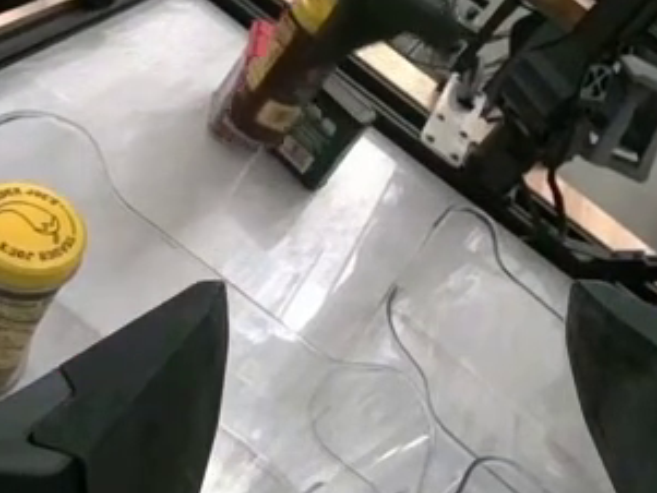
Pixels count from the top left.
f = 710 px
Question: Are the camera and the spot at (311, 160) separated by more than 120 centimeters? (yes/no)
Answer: No

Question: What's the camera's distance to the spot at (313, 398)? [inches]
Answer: 17.8

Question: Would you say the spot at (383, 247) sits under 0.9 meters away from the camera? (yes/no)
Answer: Yes

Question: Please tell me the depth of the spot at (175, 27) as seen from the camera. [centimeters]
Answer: 62.6

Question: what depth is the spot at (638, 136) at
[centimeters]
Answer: 194.7

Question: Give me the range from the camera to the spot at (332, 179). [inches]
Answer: 23.7

